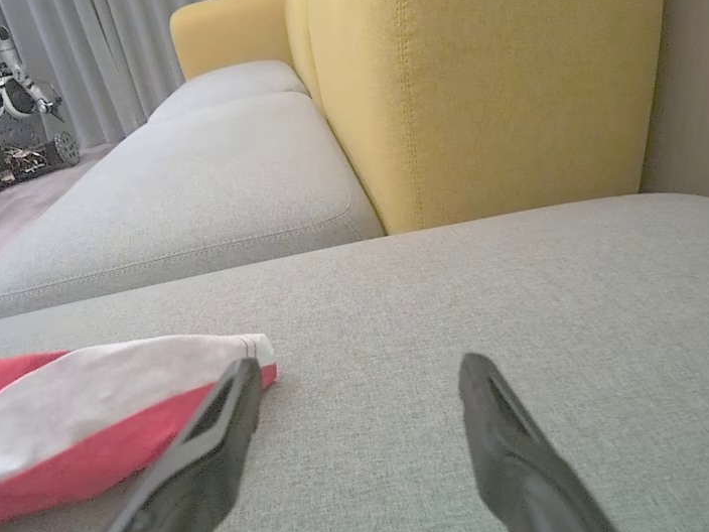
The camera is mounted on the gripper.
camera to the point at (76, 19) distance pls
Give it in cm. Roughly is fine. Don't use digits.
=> three hundred thirty-two centimetres
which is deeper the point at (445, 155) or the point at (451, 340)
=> the point at (445, 155)
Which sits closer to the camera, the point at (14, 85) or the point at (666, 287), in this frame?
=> the point at (666, 287)
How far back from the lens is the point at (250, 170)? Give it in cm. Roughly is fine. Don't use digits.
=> seventy-eight centimetres
